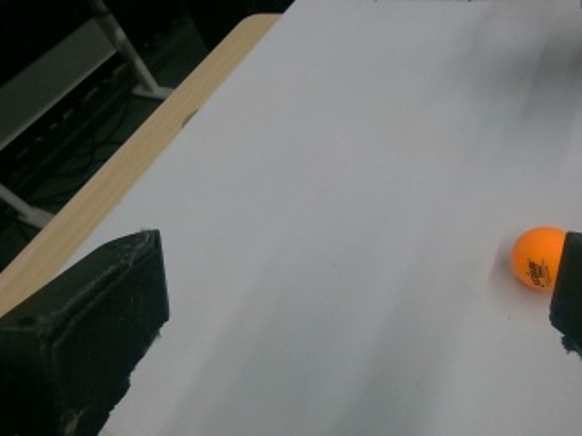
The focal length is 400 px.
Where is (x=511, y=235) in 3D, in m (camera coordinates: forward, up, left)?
(0.277, -0.013, -0.162)

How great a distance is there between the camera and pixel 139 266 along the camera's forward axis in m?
0.075

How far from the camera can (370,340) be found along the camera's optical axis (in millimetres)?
264

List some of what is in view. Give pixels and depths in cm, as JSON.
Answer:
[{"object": "ball", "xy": [539, 257], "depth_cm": 22.5}]

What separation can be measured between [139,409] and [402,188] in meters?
0.262

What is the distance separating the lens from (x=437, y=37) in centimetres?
44.6

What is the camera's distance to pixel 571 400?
8.21 inches

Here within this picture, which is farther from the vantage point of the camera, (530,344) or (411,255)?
(411,255)

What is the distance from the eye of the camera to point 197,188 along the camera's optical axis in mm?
407

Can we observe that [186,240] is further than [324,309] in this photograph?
Yes

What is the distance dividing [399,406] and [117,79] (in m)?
2.329

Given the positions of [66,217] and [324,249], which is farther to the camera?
[66,217]

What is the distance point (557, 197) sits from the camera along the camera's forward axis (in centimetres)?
28.4

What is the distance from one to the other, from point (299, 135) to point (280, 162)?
0.131ft

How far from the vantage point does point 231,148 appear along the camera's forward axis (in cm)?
42.8

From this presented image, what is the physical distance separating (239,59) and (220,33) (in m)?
1.095

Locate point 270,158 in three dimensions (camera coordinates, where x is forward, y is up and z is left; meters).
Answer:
(0.401, 0.059, 0.020)

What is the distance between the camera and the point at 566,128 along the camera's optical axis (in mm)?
318
